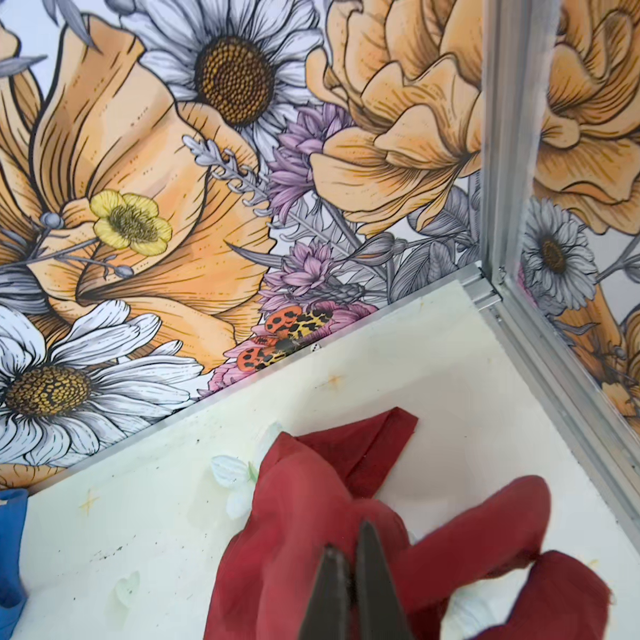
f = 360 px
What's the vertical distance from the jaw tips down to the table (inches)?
12.0 inches
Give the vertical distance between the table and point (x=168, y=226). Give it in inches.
9.0 inches
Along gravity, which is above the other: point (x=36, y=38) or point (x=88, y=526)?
Point (x=36, y=38)
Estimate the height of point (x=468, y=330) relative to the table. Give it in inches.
0.0 inches
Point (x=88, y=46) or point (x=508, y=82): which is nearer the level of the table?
Point (x=508, y=82)
